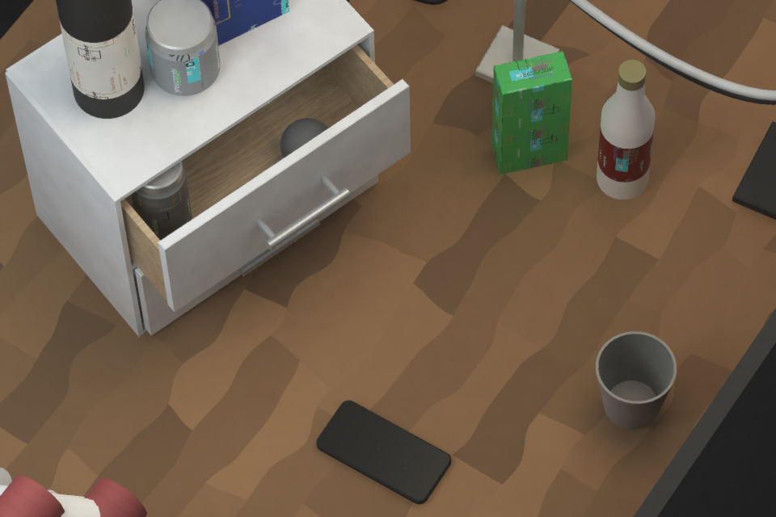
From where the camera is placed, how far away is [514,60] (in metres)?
3.863

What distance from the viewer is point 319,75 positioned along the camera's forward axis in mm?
3692

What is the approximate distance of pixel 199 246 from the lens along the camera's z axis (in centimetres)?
347.6

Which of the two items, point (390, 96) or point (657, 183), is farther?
point (657, 183)

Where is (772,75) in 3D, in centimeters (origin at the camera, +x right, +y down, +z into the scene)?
(45.1, -21.5, 387.0)

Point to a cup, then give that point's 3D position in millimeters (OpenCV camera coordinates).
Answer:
(634, 378), at (275, 134, 3673)

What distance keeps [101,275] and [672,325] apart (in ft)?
2.114

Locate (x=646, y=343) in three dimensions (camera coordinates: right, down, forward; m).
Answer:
(0.283, 0.093, 3.616)

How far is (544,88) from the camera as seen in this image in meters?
3.665

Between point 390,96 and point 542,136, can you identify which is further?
point 542,136

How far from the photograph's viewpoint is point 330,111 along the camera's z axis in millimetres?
3669

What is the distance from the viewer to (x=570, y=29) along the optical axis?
153.74 inches

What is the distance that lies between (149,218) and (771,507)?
0.876m

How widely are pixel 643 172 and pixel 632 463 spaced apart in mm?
346

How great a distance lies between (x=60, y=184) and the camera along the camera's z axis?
3.610 m

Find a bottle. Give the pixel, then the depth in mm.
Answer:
(626, 136), 3670 mm

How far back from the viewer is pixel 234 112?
3498 millimetres

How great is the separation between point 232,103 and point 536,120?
0.398 metres
